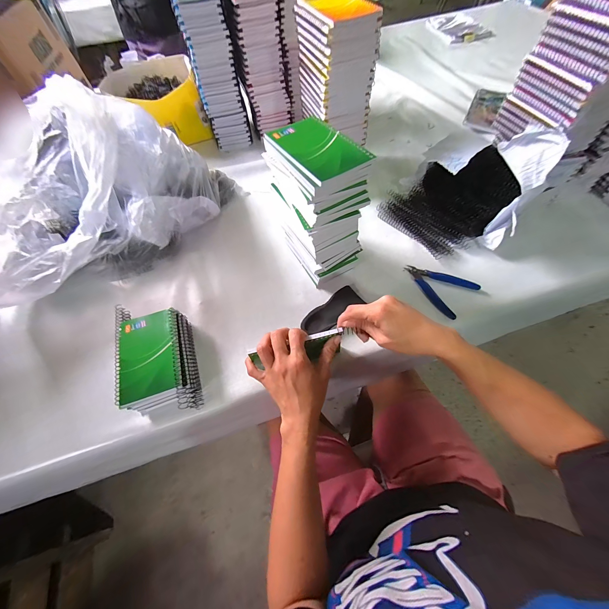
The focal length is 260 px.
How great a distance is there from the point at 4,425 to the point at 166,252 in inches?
14.27

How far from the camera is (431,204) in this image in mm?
519

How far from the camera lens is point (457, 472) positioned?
16.59 inches

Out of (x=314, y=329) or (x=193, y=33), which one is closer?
(x=314, y=329)

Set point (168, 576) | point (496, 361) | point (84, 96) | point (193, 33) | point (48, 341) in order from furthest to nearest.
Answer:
point (168, 576), point (193, 33), point (48, 341), point (84, 96), point (496, 361)

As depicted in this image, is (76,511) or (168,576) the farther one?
(76,511)

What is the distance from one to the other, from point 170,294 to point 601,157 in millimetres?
792

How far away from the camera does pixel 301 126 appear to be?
0.352 metres

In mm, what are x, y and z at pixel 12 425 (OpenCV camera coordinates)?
(-448, 186, 404)

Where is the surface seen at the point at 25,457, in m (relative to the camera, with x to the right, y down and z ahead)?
(-0.400, 0.220, 0.378)

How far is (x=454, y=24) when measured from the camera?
0.913 meters

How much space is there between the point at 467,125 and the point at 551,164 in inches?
14.03

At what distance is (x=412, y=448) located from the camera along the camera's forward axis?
0.460 metres

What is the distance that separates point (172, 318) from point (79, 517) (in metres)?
1.080

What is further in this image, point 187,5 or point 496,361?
point 187,5

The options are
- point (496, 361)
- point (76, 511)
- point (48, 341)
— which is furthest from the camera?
point (76, 511)

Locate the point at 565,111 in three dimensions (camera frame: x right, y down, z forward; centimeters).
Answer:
(37.4, -27.7, 37.7)

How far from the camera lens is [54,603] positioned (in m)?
0.755

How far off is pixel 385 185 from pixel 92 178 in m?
0.545

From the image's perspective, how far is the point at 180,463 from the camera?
1.002m

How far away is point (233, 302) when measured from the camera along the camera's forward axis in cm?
48.3

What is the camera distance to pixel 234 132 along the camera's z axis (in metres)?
0.681

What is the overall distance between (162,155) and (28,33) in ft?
2.082
